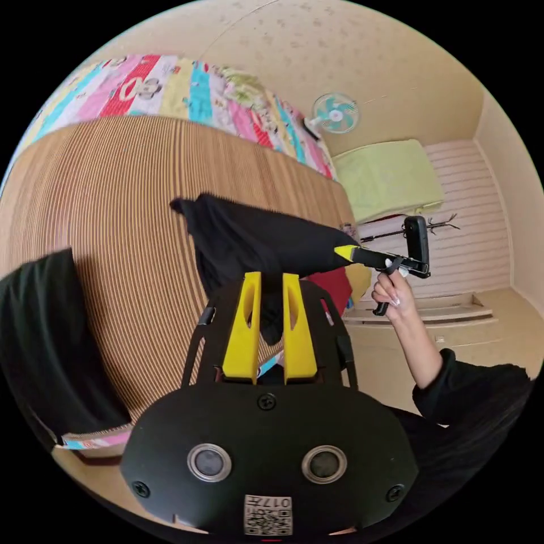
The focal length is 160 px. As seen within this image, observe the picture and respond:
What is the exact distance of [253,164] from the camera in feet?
1.483

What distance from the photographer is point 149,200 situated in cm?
23.4

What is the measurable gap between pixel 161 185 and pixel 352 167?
6.484 feet

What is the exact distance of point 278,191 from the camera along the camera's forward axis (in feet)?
1.710

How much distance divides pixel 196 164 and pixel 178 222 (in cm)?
17.4

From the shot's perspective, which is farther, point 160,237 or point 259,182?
point 259,182

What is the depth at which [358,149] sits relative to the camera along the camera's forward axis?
4.394 feet

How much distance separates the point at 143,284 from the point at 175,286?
6.1cm

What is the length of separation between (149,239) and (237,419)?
31.6 centimetres

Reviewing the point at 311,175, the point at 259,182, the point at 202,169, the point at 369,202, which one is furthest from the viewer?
the point at 369,202

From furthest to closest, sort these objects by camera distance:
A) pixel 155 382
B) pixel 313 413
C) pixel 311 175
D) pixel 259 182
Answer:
pixel 311 175
pixel 259 182
pixel 155 382
pixel 313 413

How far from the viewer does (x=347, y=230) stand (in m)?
0.864

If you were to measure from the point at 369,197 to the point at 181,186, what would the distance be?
1823 mm

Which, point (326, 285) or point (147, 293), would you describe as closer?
point (147, 293)

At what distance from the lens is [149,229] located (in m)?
0.237

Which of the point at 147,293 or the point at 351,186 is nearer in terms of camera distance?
the point at 147,293

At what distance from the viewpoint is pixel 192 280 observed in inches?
11.41

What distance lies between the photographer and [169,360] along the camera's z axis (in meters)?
0.237

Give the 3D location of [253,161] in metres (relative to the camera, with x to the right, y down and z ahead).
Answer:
(-0.075, -0.395, 0.454)

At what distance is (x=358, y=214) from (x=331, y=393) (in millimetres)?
1888

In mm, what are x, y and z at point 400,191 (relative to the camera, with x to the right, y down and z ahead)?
(1355, -941, 1249)

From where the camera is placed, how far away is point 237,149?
1.354ft

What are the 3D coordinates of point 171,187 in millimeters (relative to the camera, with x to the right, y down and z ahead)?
(-222, -194, 268)
